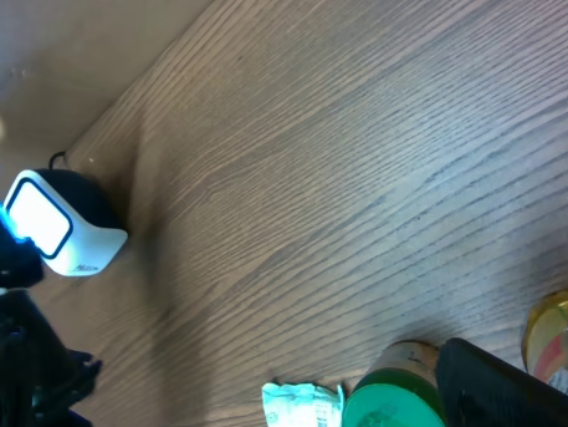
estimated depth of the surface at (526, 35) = 11.1 inches
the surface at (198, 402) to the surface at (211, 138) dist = 11.2 inches
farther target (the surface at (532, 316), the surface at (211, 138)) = the surface at (211, 138)
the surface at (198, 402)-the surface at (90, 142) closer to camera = the surface at (198, 402)
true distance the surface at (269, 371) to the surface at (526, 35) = 13.3 inches
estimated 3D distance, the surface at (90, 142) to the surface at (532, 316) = 19.4 inches
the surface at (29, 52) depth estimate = 13.9 inches
